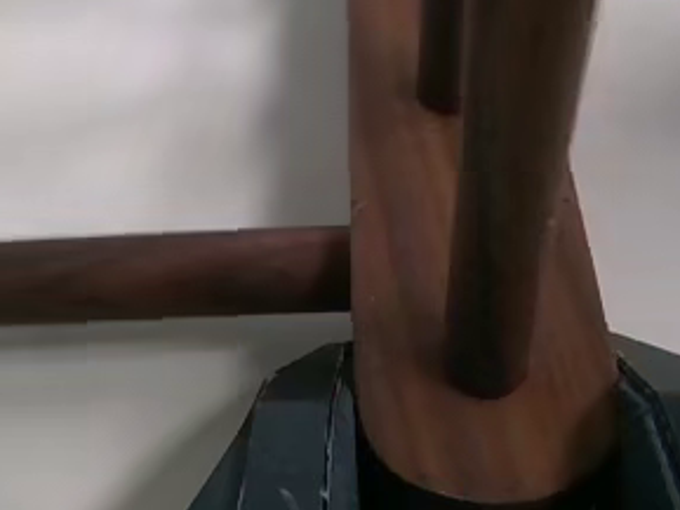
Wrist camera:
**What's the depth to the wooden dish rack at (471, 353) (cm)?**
7.9 cm.

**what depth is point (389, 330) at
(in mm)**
87 mm.

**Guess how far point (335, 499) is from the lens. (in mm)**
71 mm.

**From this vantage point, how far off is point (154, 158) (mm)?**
132 mm.

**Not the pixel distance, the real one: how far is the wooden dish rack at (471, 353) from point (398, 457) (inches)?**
0.4 in.

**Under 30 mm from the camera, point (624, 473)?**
No.

